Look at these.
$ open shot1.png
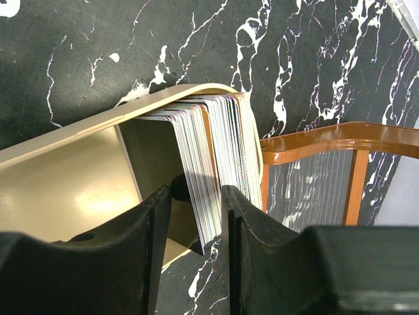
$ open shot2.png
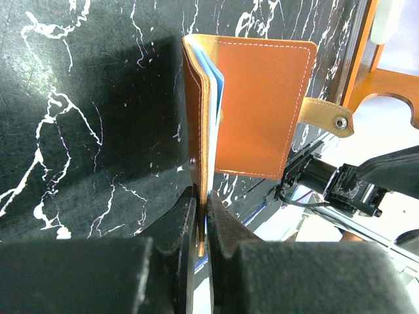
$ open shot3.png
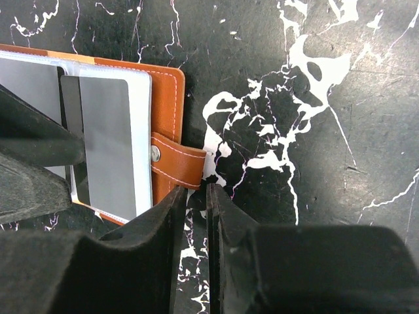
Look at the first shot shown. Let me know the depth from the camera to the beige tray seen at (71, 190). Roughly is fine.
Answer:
16 centimetres
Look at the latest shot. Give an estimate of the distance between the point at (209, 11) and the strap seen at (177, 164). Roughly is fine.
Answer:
8 centimetres
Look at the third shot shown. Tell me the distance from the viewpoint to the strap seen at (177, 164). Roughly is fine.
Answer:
13 centimetres
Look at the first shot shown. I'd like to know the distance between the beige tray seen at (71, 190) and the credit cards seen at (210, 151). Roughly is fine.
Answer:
9 centimetres
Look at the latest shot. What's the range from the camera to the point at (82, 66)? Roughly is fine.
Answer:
14 centimetres
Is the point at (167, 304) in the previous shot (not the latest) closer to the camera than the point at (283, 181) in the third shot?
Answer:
Yes
